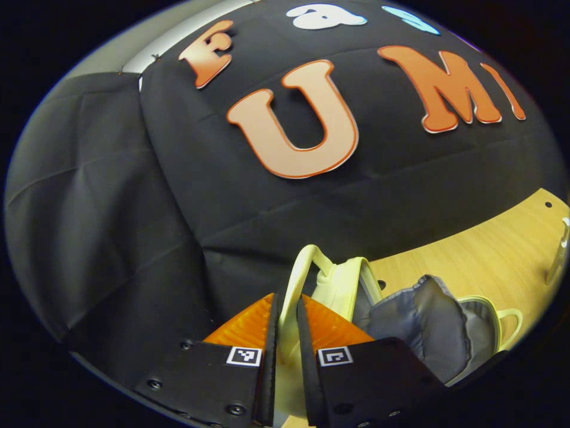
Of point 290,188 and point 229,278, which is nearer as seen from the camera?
point 290,188

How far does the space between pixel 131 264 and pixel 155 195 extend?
0.982 feet

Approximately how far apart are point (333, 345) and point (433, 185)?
582mm

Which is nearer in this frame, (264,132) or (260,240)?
(264,132)

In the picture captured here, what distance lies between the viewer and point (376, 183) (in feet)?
1.600

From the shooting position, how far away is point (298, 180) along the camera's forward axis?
544 millimetres

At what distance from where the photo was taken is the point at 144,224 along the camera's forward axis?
517mm

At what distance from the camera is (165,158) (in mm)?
610

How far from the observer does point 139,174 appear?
52.9 cm

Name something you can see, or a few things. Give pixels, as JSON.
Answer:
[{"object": "pump bottle", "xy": [557, 263]}]

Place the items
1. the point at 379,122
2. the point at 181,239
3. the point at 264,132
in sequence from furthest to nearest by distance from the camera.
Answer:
the point at 181,239, the point at 264,132, the point at 379,122

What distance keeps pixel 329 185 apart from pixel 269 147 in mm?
213

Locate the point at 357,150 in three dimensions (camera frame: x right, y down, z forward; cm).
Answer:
(19.2, -19.3, 45.7)

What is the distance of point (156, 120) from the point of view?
1.828 ft

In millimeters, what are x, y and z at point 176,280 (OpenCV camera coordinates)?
(-377, 258, 545)

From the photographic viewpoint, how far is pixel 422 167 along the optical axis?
42.3 centimetres

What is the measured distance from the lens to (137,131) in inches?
20.78

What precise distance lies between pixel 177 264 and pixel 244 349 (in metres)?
0.641
